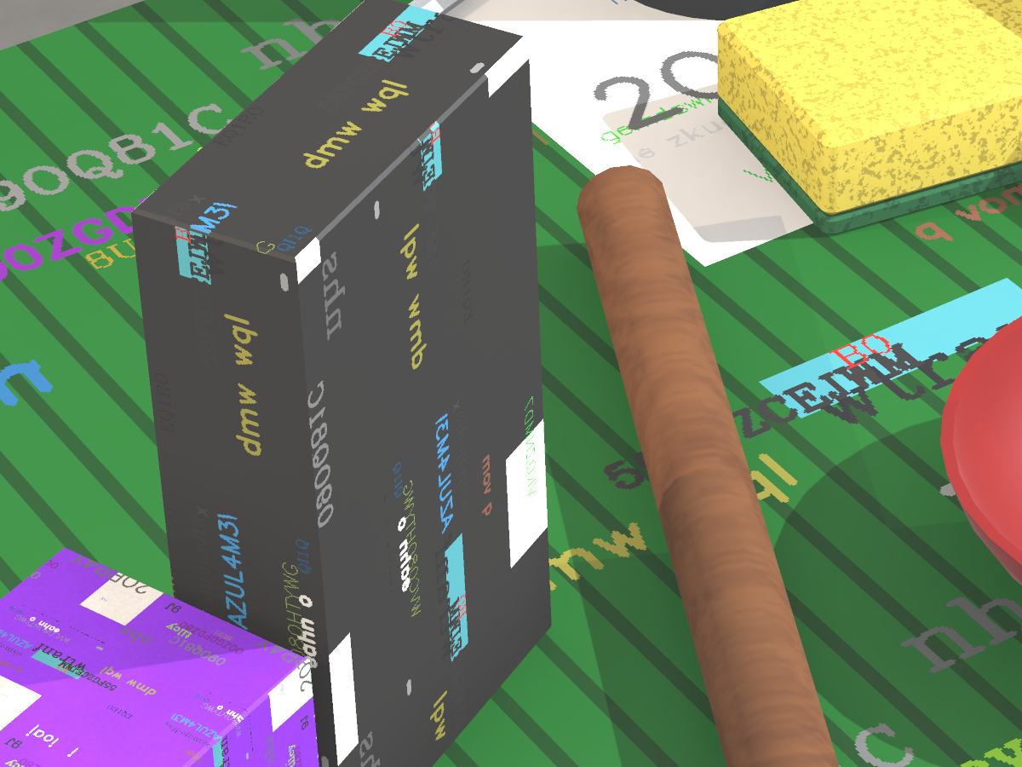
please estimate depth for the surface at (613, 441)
Close to 1.049 m.

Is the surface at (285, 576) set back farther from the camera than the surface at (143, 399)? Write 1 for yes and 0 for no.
0

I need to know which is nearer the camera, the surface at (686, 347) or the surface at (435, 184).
Should be the surface at (435, 184).

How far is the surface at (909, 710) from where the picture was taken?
Roughly 0.963 m from the viewpoint.

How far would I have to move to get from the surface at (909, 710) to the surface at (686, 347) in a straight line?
My estimate is 0.125 m.

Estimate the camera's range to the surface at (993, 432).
About 1.008 m.

